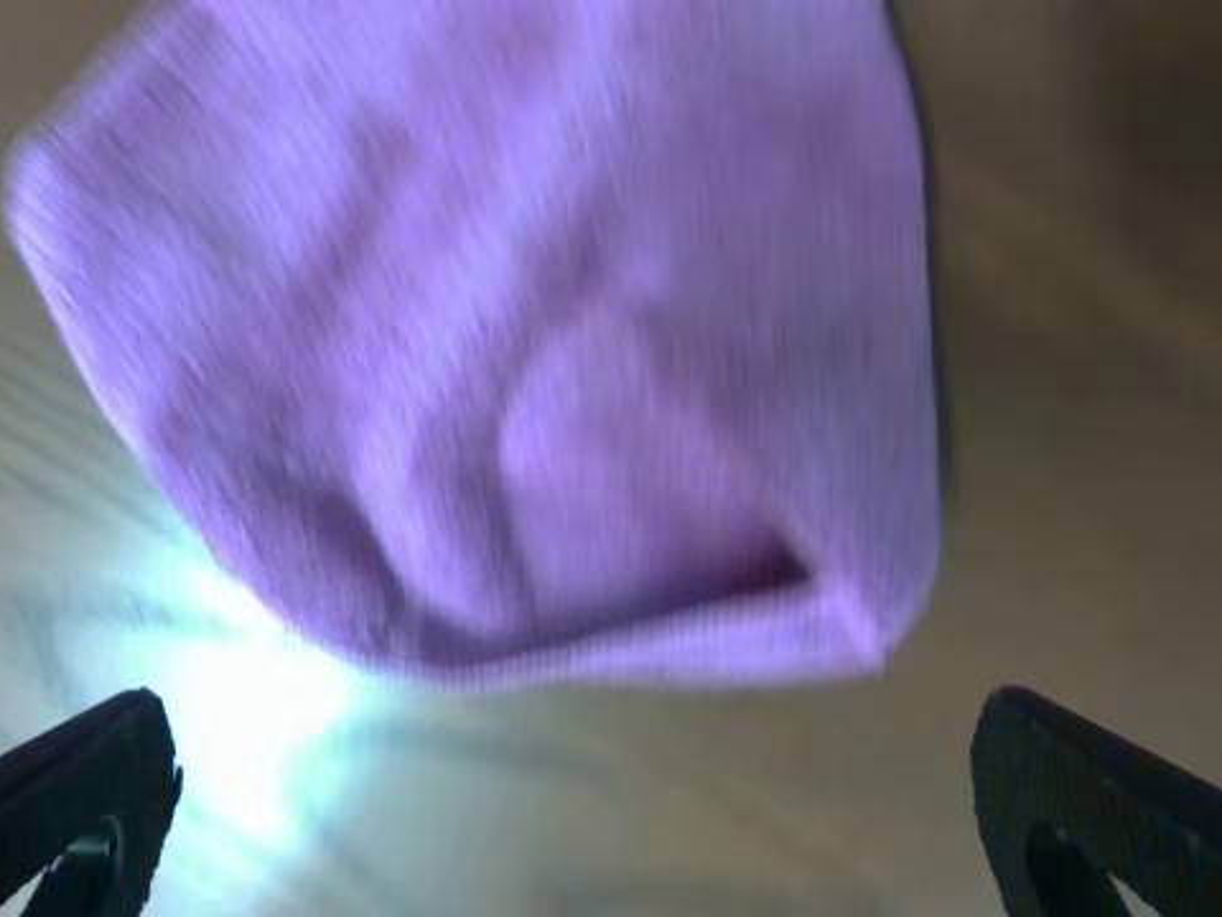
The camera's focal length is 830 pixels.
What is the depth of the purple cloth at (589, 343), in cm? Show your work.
Actual size: about 24.4 cm
Opposite edges: (67, 343), (927, 343)
Size in the image = 927 - 67 = 860 px
Depth = focal length * actual size / size in the image = 830 * 24.4 / 860 = 23.5 cm
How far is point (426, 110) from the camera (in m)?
0.237
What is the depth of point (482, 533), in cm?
24.1
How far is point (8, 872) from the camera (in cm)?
7.2
